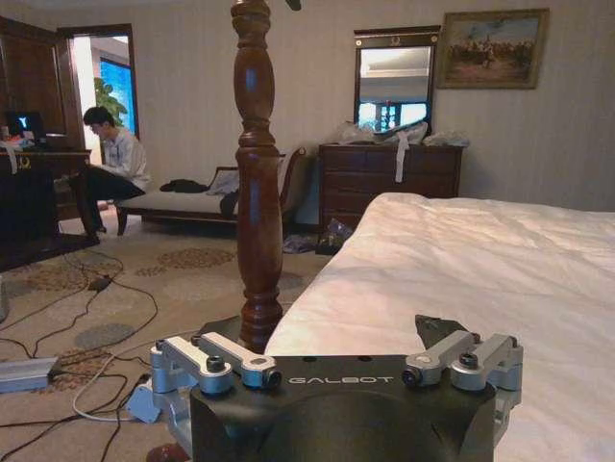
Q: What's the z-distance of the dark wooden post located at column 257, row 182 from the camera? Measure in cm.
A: 76
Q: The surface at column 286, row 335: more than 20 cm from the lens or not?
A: yes
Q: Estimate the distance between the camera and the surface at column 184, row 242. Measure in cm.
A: 338
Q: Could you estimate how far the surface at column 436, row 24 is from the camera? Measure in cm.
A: 326
